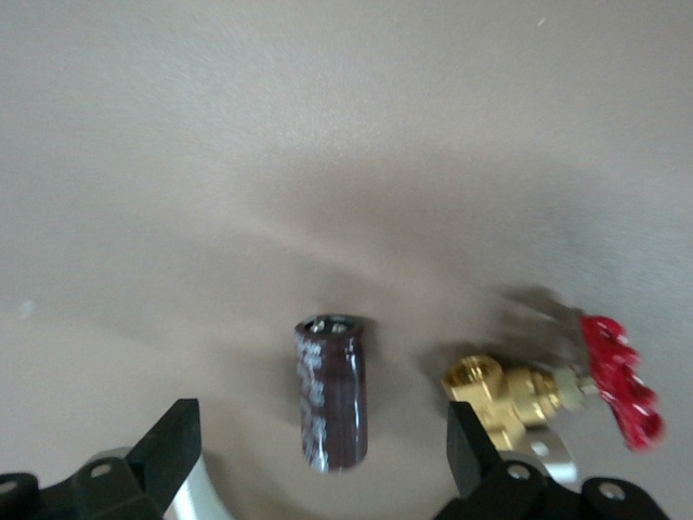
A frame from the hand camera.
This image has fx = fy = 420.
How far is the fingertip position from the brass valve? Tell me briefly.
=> Around 78 millimeters to the brass valve.
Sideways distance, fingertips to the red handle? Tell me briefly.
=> 107 millimeters right or so.
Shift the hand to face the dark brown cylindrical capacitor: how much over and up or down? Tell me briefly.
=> It needs 3 millimeters right and 23 millimeters up.
